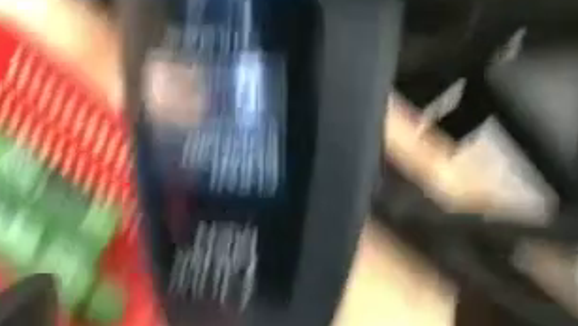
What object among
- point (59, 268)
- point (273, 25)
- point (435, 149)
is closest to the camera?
point (273, 25)

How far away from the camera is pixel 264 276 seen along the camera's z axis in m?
0.10

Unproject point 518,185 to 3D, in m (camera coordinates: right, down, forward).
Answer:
(0.231, 0.024, 0.660)

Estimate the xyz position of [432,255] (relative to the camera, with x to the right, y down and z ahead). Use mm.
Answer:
(106, 70, 475)

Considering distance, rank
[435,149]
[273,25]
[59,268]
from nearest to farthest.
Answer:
[273,25] < [59,268] < [435,149]

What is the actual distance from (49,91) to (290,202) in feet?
0.77

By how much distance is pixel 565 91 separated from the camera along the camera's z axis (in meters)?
0.73

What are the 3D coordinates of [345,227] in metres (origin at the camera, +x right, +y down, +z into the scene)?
(0.008, 0.010, 0.093)

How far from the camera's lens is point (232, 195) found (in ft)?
0.30

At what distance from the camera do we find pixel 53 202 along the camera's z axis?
0.27 metres

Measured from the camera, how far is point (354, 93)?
0.09 metres

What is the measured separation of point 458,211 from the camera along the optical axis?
462mm

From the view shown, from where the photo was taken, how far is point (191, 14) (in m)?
0.09

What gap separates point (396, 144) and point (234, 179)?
0.47 meters

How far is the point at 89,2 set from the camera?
1.369ft

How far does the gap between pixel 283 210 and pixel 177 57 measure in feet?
0.09

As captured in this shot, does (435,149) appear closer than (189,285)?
No

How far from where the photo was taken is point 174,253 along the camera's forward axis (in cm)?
9.7

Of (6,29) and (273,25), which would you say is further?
(6,29)

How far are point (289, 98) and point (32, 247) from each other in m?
0.20

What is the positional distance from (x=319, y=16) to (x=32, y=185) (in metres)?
0.22

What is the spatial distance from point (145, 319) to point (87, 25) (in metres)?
0.23
